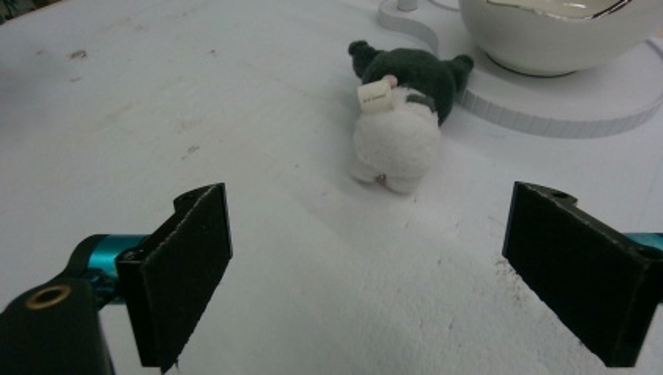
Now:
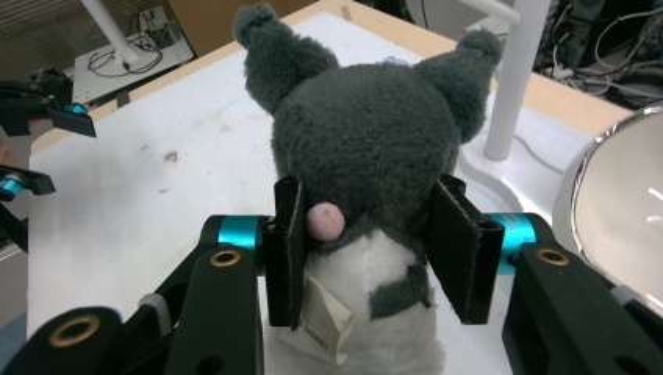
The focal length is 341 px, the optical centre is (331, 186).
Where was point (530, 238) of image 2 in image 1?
on the gripper
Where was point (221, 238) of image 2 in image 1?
on the gripper
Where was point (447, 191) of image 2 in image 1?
on the gripper
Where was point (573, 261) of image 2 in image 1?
on the gripper
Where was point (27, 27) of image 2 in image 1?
out of view
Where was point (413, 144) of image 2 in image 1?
moved
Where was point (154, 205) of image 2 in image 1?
[66, 91]
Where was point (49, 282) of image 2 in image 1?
out of view
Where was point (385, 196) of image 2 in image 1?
moved
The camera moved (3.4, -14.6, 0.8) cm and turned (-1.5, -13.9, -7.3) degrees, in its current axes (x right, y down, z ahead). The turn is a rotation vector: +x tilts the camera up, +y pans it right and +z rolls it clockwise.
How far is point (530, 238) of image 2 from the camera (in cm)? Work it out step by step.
Same point in image 1: it moves with the camera, so can't triangulate
Depth by eye ≈ 7.7 cm
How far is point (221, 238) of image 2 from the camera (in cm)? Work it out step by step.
Same point in image 1: it moves with the camera, so can't triangulate
Depth by eye ≈ 7.9 cm
